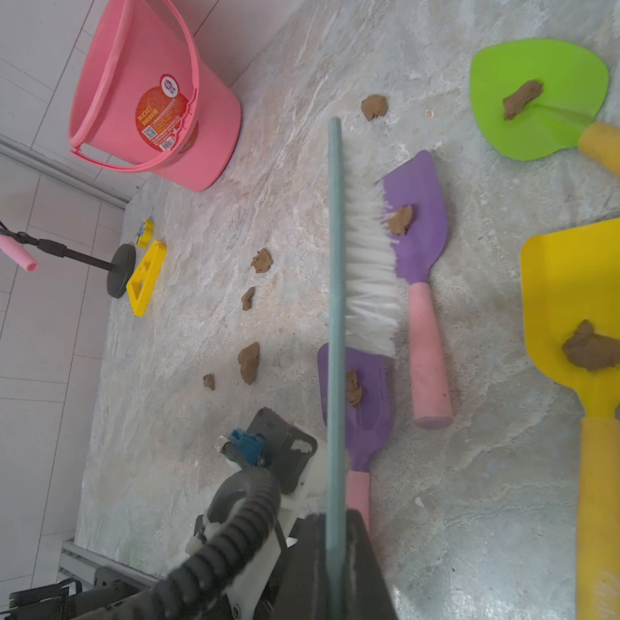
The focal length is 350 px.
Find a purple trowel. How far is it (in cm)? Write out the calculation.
Location: (413, 182)
Edges: (409, 160), (444, 427)
Size in pixels = sqrt((444 - 409)^2 + (427 - 160)^2) = 269 px
Physical size ≈ 20.2 cm
Depth = focal length * physical size / size in pixels = 350 * 20.2 / 269 = 26.3 cm
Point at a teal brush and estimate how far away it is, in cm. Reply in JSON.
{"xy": [361, 252], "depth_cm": 11.9}
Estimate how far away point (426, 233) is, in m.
0.278
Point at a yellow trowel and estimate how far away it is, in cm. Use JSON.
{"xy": [599, 276], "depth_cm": 19.8}
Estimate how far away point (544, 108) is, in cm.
24.3
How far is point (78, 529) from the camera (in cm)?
64.5
